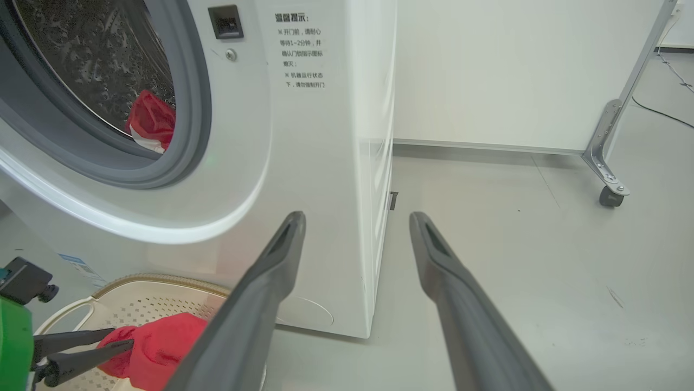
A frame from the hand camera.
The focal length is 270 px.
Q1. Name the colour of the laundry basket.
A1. Beige or cream

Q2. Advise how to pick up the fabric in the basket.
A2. Pinch a loose fold and lift gently

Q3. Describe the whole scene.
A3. A white front-loading washing machine stands on a pale grey floor, with a red and white item in its drum. Below it, another gripper with a green part reaches over a basket holding red fabric. To the right is a white panel on a metal stand with a black wheel, and two grey gripper fingers extend into the foreground.

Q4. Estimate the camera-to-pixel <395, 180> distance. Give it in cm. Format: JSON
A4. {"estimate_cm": 77}

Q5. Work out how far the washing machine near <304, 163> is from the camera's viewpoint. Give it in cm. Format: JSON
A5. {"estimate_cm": 22}

